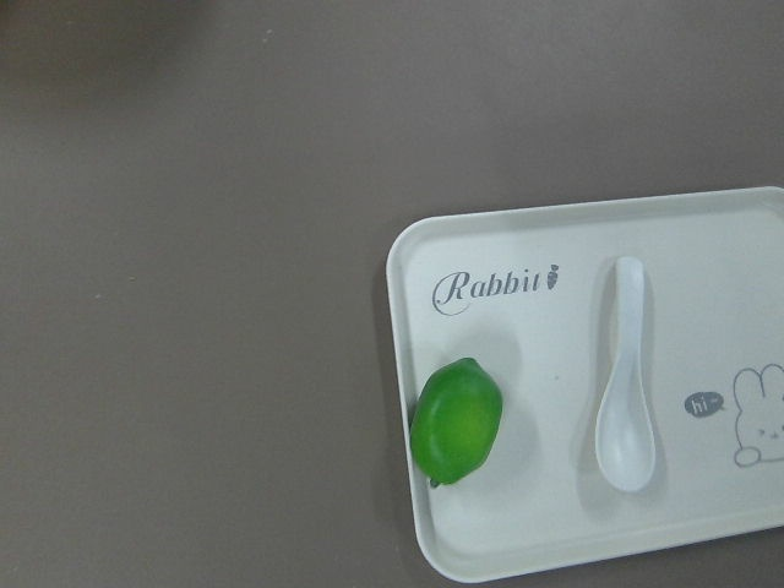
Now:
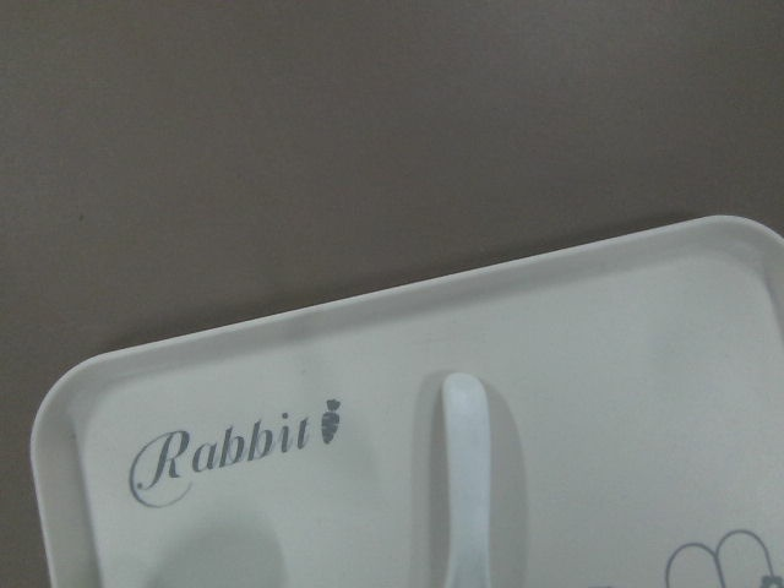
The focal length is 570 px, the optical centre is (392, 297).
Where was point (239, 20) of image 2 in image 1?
[507, 35]
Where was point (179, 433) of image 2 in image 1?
[463, 273]
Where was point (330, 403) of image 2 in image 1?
[553, 266]
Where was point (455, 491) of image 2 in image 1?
[621, 325]
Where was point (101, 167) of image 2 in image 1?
[421, 110]
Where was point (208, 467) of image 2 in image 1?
[480, 295]
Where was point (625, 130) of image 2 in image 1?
[721, 134]
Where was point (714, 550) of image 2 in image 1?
[760, 373]
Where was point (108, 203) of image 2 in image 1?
[425, 132]
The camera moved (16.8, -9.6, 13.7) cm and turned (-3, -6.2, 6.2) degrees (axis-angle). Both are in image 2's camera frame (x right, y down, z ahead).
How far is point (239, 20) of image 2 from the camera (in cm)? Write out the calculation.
Same point in image 1: (507, 35)
Lens distortion: small
Without the rotation = (507, 35) rotated by (3, 6.2, -6.2) degrees = (544, -25)
Disparity in x = 544 − 239 = 305 px
Pixels from centre = 544 − 392 = 152 px
Depth = (focal length × move right − pixels from centre × move ahead) ÷ disparity = (570 × 16.8 − 152 × 13.7) ÷ 305 = (9576 − 2082.4) ÷ 305 = 7493.6 ÷ 305 = 24.6 cm
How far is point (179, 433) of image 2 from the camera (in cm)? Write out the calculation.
Same point in image 1: (463, 273)
Lens distortion: small
Without the rotation = (463, 273) rotated by (3, 6.2, -6.2) degrees = (522, 231)
Disparity in x = 522 − 179 = 343 px
Pixels from centre = 522 − 392 = 130 px
Depth = (focal length × move right − pixels from centre × move ahead) ÷ disparity = (570 × 16.8 − 130 × 13.7) ÷ 343 = (9576 − 1781) ÷ 343 = 7795 ÷ 343 = 22.7 cm
